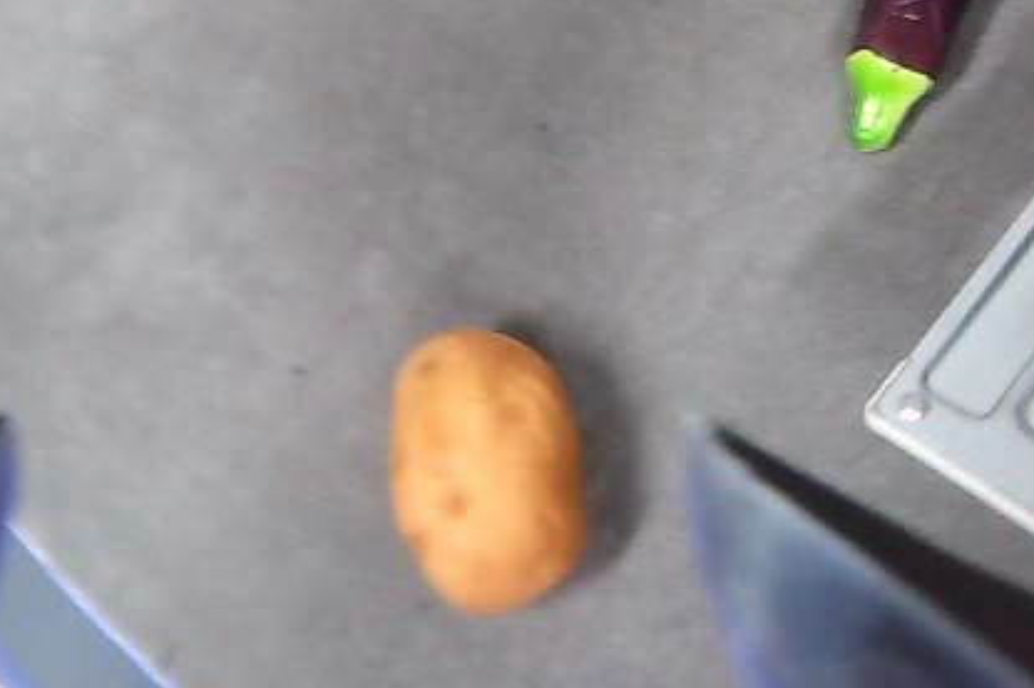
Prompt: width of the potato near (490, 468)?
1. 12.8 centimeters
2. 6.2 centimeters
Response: 2.

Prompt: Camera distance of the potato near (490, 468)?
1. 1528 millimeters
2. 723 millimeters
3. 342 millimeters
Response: 3.

